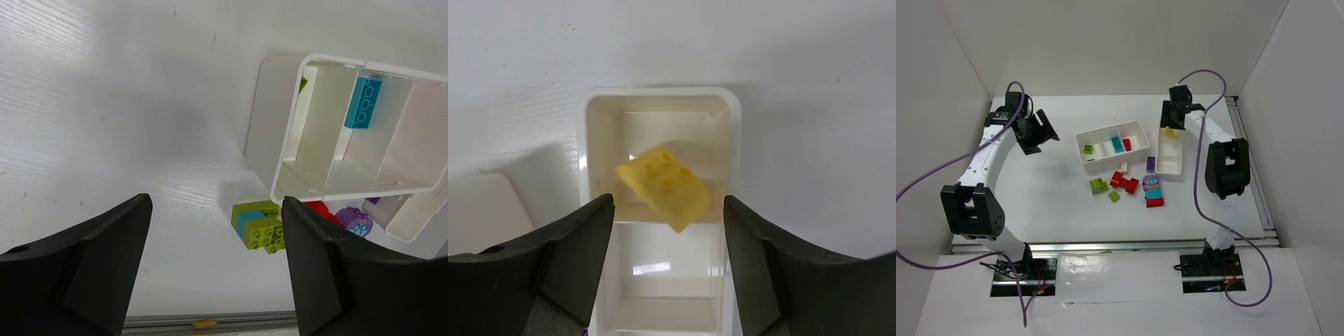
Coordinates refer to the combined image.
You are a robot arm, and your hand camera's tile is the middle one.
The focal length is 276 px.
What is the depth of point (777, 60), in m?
0.21
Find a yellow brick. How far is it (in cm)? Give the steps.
Location: (663, 185)
Opposite edges: (638, 157), (699, 217)
Size in the image = √((699 − 638)² + (217 − 157)²) = 86 px
Actual size ≈ 5.5 cm
Distance from the camera = focal length × actual size ÷ size in the image = 276 × 5.5 ÷ 86 = 17.7 cm
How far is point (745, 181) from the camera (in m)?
0.23
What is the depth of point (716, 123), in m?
0.22
